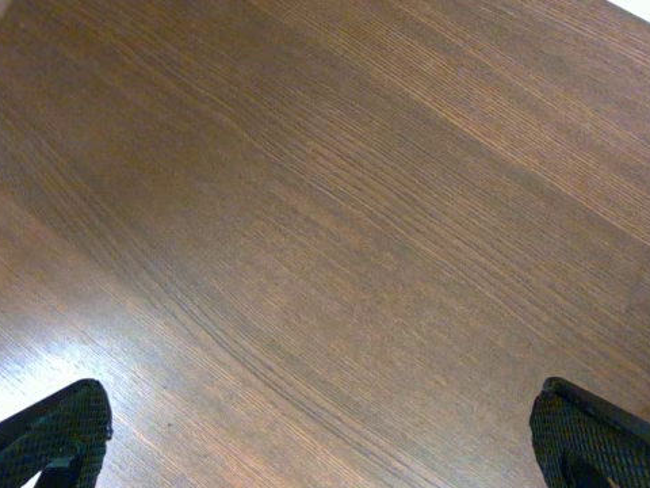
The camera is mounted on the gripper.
### Need depth of pixel (633, 133) from the camera. (Unit: cm)
34.3 cm

### From where this photo was taken, how far away is pixel (550, 452)? (Unit: cm)
8.8 cm

### Checking: how far is pixel (260, 67) from my camera right now? (Unit: cm)
39.3 cm

### How far off is pixel (192, 426) from pixel (474, 462)? (Unit: cm)
23.7 cm

### Taking depth into account, what's the distance between pixel (438, 378) and pixel (550, 452)? (Unit: cm)
27.8 cm

### camera to pixel (438, 378) distance pls
(Unit: cm)
35.4 cm

### Give the depth of pixel (474, 462) relative to the camera. (Unit: cm)
34.5 cm

